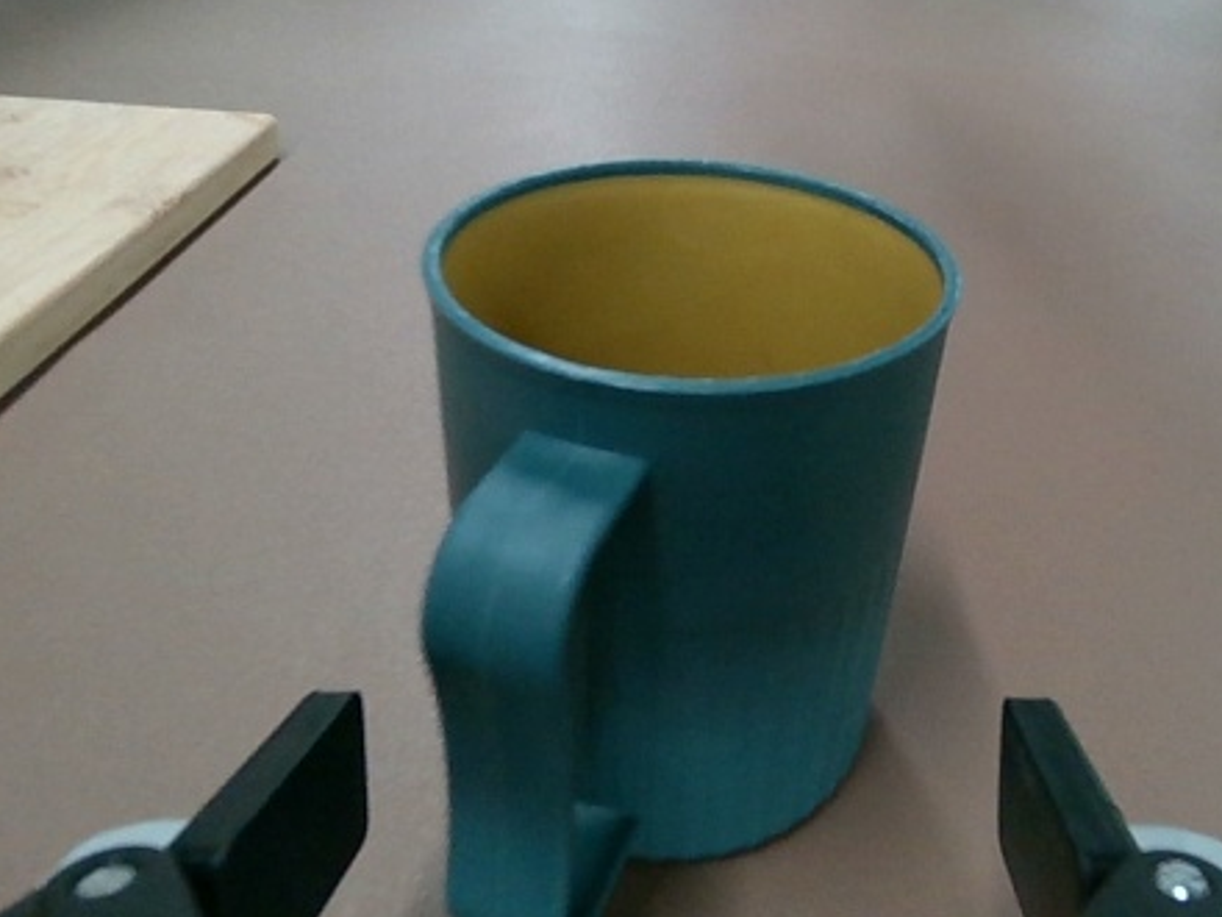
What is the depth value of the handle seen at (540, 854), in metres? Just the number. 0.133
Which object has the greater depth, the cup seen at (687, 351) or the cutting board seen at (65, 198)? cutting board
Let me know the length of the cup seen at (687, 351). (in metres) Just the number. 0.117
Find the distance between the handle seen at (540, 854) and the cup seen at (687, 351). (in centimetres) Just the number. 9.4
